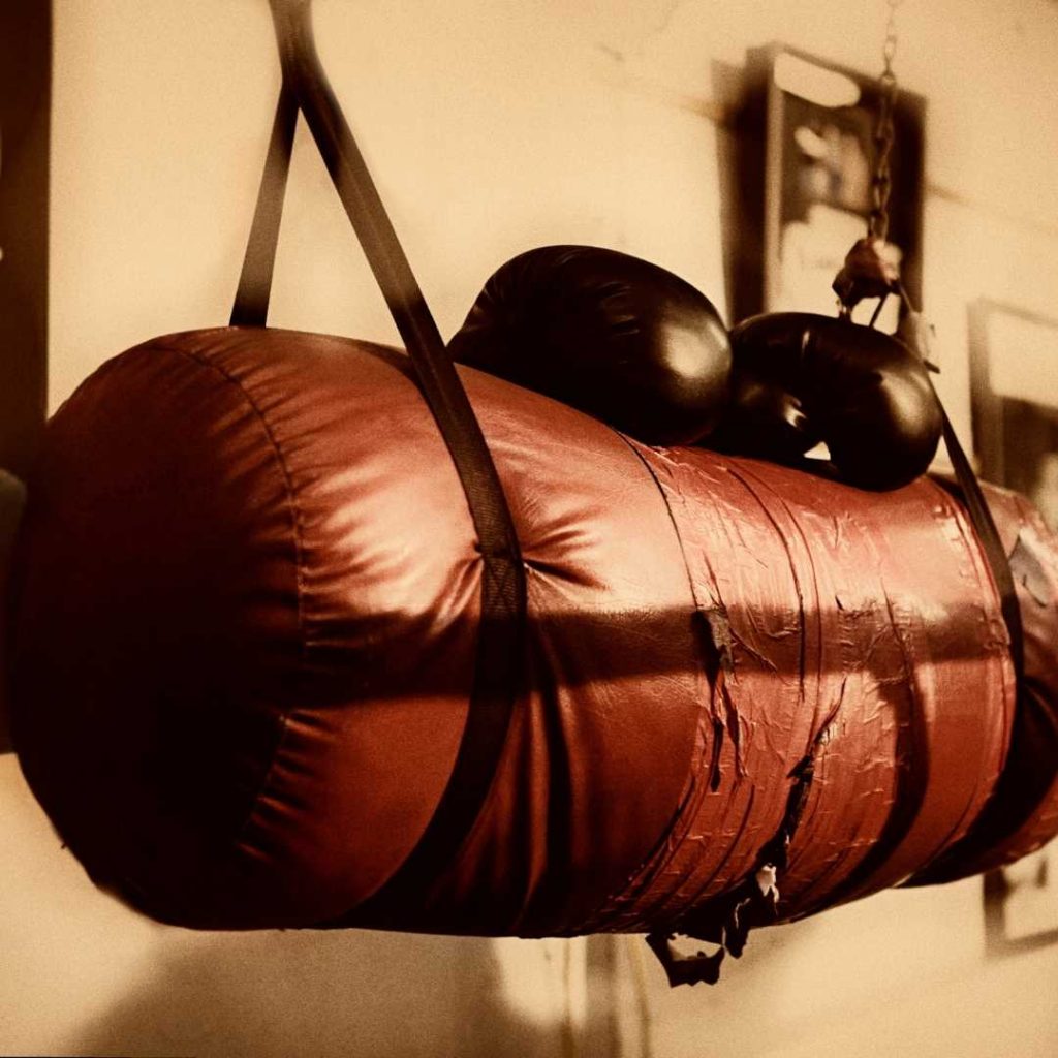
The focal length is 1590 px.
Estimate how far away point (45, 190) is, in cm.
140.4
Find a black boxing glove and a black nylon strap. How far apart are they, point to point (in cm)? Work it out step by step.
Black boxing glove: pixel (603, 340), depth ≈ 128.8 cm
Black nylon strap: pixel (266, 219), depth ≈ 125.2 cm
Difference in the image plane ≈ 28.2 cm
Depth difference = 128.8 - 125.2 = 3.6 cm
Total distance = √(difference in the image plane² + depth difference²) = √(28.2² + 3.6²) = 28.4 cm
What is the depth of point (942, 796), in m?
1.43
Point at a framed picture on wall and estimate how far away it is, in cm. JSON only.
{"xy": [821, 182], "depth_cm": 212.3}
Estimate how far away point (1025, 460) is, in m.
2.45
